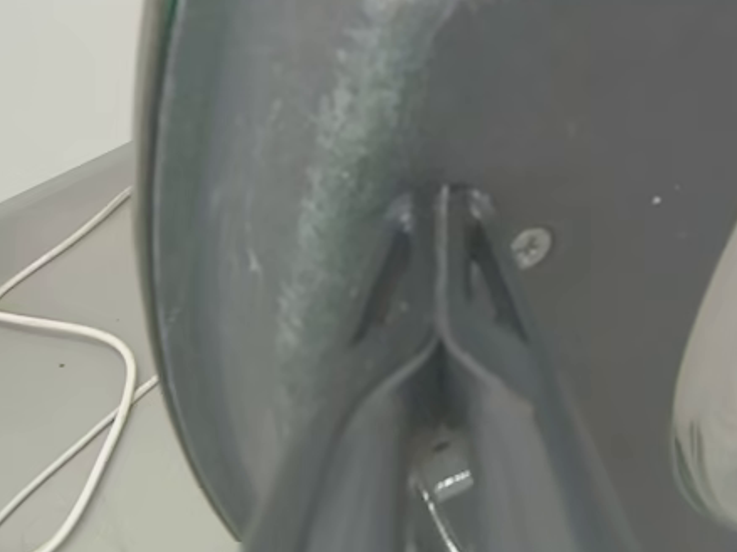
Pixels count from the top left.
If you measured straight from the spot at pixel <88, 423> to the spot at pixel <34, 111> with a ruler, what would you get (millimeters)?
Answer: 352
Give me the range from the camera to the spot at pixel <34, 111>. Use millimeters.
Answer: 924
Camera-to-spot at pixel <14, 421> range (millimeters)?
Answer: 803
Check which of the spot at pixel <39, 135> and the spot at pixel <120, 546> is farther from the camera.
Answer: spot at pixel <39, 135>
